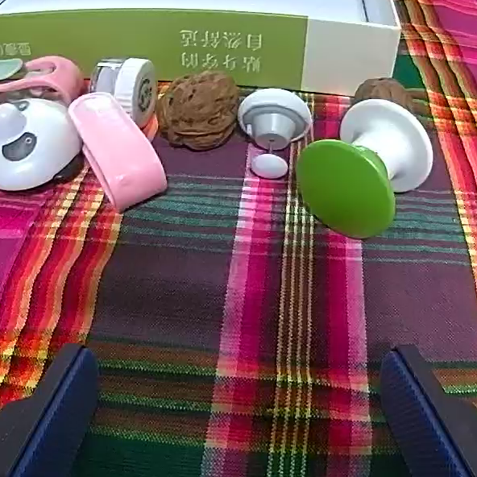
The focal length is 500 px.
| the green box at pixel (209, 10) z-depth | 180 millimeters |
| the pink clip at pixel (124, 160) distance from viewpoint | 144 millimeters |
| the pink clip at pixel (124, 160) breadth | 19 millimeters |
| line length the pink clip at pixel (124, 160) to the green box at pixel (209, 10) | 77 millimeters |
